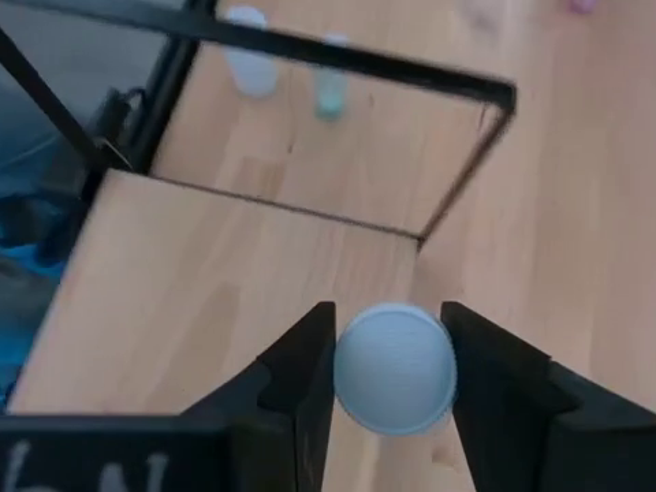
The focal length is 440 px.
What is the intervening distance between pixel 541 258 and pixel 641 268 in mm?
74

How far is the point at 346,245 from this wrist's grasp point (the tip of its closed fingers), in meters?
0.161

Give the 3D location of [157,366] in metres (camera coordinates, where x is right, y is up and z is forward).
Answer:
(-0.093, -0.067, 0.247)

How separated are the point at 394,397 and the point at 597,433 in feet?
0.147

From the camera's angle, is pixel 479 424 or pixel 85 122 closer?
pixel 479 424

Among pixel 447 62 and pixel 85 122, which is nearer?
pixel 85 122

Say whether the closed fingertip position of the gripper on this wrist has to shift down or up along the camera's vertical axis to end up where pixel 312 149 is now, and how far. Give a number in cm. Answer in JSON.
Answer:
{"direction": "up", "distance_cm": 9.2}

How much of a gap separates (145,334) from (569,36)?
40.4 cm

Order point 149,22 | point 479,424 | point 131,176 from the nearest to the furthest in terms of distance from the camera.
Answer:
point 479,424
point 149,22
point 131,176

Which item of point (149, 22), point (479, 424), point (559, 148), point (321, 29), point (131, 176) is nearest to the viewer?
point (479, 424)

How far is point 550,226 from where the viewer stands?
322mm

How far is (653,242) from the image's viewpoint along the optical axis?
12.53 inches

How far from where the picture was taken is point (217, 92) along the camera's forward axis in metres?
0.352

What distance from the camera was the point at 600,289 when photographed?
0.308m

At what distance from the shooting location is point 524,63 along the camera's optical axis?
363mm

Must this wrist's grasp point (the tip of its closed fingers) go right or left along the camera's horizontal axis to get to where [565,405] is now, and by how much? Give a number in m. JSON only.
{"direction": "right", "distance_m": 0.018}

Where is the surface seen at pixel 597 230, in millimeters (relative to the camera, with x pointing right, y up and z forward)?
(201, 12, 321)

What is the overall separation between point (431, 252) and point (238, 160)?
0.157m

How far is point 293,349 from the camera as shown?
79mm

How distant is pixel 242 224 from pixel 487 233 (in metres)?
0.174

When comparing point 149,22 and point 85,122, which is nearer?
point 149,22

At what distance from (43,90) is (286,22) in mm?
220

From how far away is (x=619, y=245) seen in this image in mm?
318

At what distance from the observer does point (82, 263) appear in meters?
0.263

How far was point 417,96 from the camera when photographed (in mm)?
352

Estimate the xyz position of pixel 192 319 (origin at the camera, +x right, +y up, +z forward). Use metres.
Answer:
(-0.077, -0.042, 0.255)

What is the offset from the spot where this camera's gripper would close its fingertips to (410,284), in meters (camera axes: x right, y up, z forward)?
(0.035, -0.004, 0.154)
